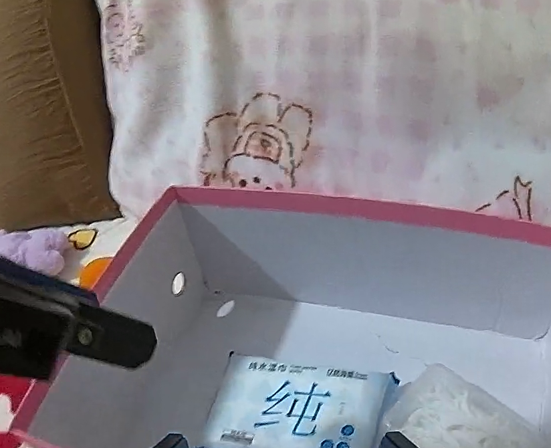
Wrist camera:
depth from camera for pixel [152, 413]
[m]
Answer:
0.323 metres.
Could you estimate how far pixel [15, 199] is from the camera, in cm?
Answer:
49.5 centimetres.
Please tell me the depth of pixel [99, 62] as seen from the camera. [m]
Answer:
0.485 metres.
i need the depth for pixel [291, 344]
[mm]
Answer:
354 millimetres.
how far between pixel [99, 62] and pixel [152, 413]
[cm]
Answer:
36.0 centimetres.
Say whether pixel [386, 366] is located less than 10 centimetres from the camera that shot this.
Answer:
No.
